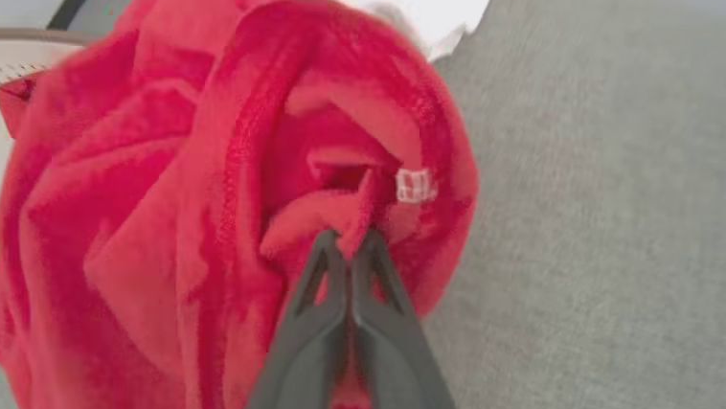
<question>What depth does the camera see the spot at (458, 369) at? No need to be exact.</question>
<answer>It's roughly 18 centimeters from the lens.</answer>
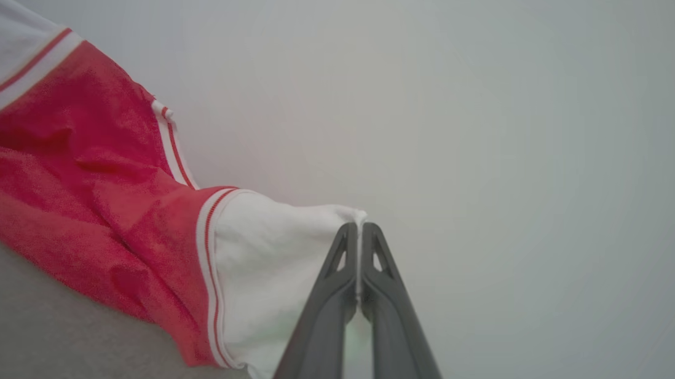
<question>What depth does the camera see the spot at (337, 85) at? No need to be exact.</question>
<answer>It's roughly 25 centimeters from the lens.</answer>
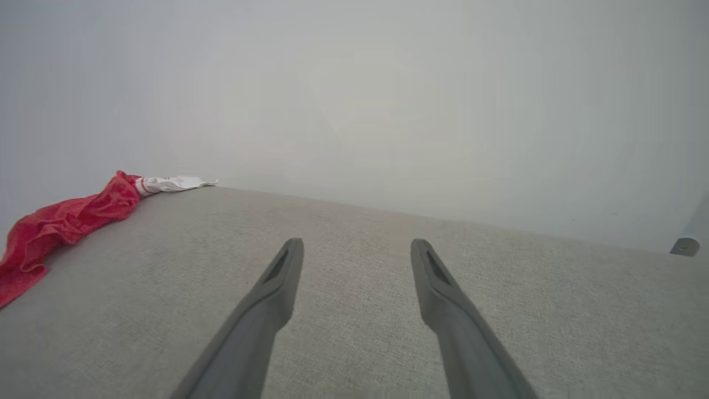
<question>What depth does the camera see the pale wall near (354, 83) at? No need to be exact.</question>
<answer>It's roughly 48 centimeters from the lens.</answer>
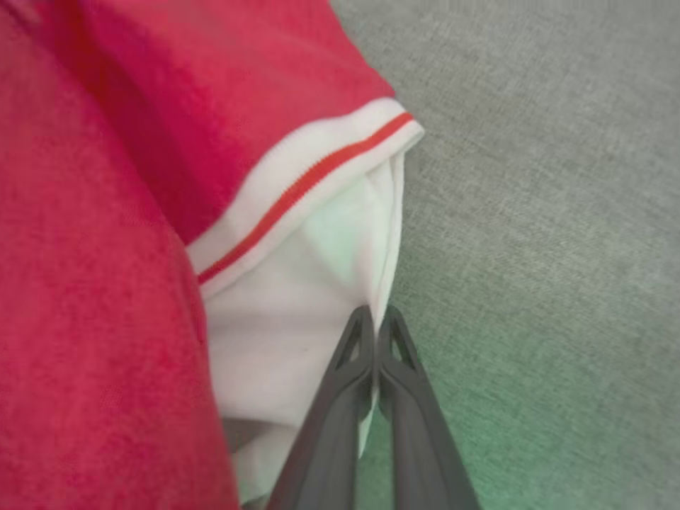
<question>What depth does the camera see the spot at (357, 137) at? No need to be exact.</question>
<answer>It's roughly 10 centimeters from the lens.</answer>
